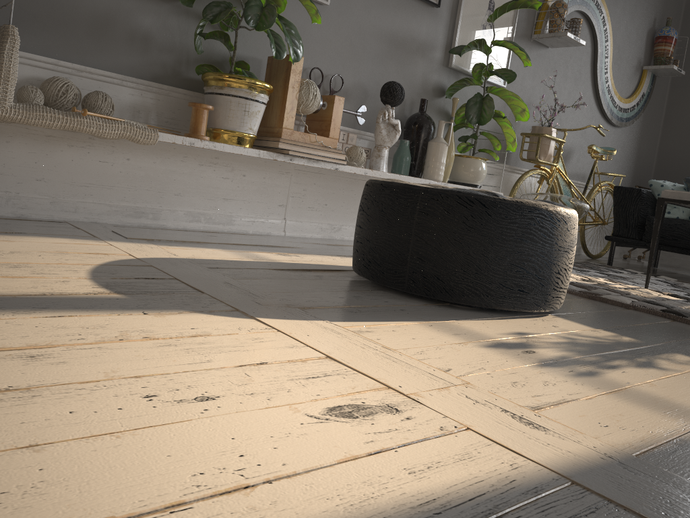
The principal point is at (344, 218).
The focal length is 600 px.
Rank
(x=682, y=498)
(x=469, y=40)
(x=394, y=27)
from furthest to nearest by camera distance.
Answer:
(x=469, y=40) > (x=394, y=27) > (x=682, y=498)

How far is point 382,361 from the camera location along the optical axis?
42.6 inches

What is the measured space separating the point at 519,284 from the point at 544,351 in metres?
0.38

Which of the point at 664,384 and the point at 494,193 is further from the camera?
the point at 494,193

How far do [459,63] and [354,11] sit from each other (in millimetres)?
869

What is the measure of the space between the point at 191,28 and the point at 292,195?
3.03ft

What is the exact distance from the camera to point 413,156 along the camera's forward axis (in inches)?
131

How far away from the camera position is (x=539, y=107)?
4056mm

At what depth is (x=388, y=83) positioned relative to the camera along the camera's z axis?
10.2 feet

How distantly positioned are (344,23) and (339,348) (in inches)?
90.9

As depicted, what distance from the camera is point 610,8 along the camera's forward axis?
15.7 ft

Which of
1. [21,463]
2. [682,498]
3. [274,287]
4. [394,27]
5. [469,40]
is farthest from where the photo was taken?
[469,40]

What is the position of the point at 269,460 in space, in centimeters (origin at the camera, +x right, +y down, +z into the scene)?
(-8, 27, 66)

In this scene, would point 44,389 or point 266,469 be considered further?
point 44,389

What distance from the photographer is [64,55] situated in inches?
88.2

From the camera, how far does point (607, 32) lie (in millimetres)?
4713

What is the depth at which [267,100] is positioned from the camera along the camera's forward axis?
8.23 feet

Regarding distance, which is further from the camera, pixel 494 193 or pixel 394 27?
pixel 394 27

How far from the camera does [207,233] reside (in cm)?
261

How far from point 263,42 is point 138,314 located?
191cm

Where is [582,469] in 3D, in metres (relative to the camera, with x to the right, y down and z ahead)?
(0.30, 0.32, 0.75)

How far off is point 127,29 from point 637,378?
2152mm

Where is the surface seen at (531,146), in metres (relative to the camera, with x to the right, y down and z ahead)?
(1.27, -0.49, 4.05)
